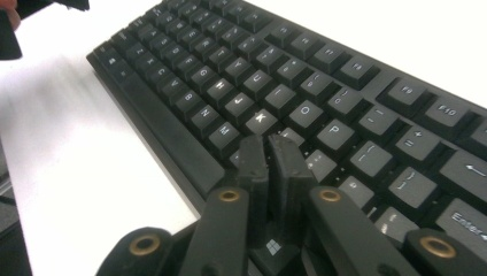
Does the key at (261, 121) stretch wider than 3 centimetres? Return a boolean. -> false
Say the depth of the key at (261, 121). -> 13.5 centimetres
